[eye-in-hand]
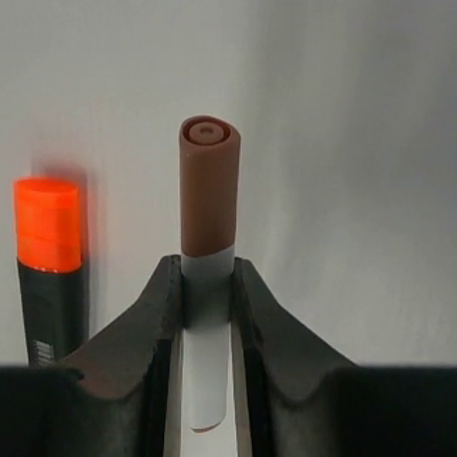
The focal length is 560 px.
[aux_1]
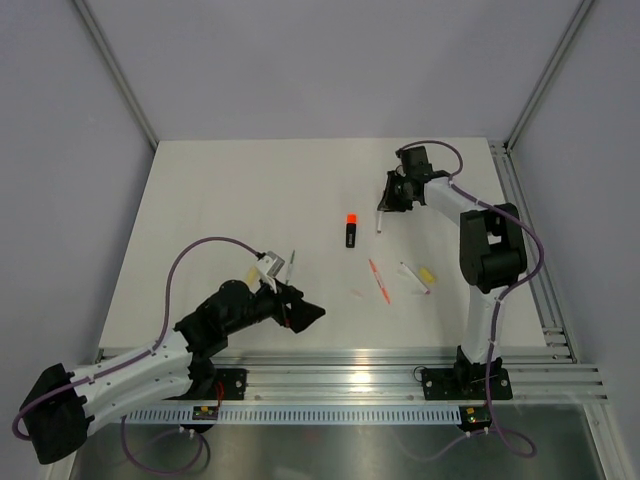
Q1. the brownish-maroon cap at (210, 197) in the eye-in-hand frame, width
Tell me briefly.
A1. Roughly 0.012 m.

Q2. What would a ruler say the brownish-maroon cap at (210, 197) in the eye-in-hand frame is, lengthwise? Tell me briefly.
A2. 0.032 m or so.

